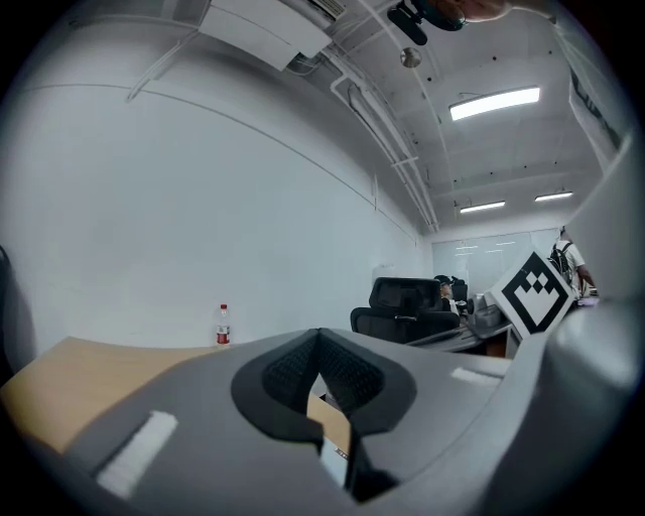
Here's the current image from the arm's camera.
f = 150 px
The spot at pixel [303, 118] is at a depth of 1.22 m.
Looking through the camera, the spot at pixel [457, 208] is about 3.77 m away.
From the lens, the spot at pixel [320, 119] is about 1.41 m away.
